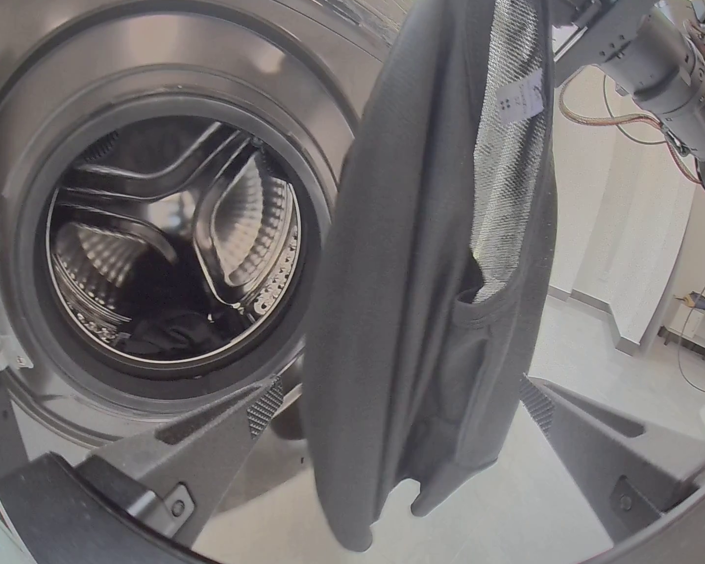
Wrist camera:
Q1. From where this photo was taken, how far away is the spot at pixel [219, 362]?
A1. 321mm

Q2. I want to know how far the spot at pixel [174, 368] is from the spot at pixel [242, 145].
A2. 400mm

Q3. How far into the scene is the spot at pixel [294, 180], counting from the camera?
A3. 251mm

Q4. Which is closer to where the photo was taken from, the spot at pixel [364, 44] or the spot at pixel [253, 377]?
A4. the spot at pixel [364, 44]

